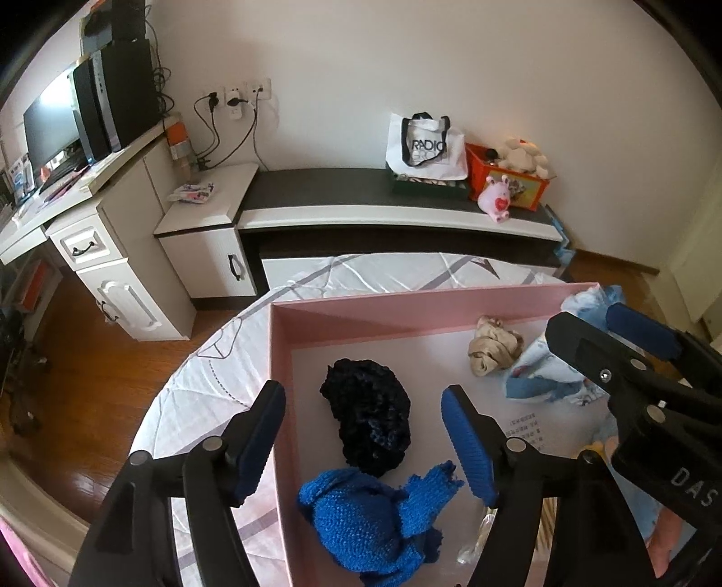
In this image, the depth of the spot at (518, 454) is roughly 63 mm.
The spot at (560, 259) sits 883 mm from the camera.
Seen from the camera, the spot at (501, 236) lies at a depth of 918 mm.
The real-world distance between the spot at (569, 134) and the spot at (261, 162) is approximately 1175 mm.
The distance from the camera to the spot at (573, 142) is 741 mm.
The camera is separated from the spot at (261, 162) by 810 mm.
